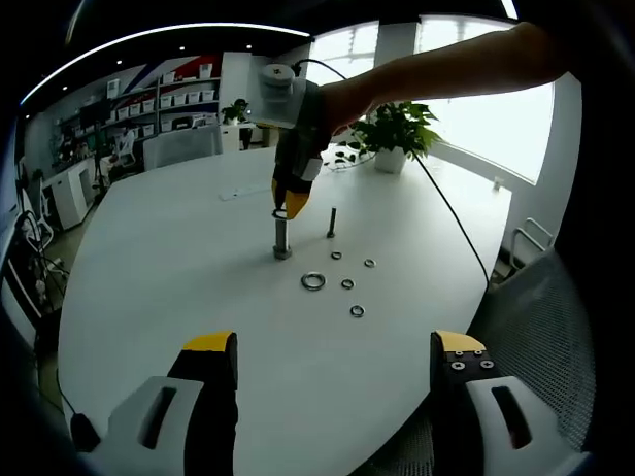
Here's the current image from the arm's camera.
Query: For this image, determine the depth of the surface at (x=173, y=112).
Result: The surface at (x=173, y=112) sits about 353.4 centimeters away.
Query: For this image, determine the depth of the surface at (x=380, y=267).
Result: The surface at (x=380, y=267) sits about 35.4 centimeters away.
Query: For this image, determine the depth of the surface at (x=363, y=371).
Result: The surface at (x=363, y=371) sits about 20.0 centimeters away.
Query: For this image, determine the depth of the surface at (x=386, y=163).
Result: The surface at (x=386, y=163) sits about 88.0 centimeters away.
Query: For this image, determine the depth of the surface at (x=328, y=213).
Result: The surface at (x=328, y=213) sits about 50.5 centimeters away.
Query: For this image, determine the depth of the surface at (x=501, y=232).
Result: The surface at (x=501, y=232) sits about 53.9 centimeters away.
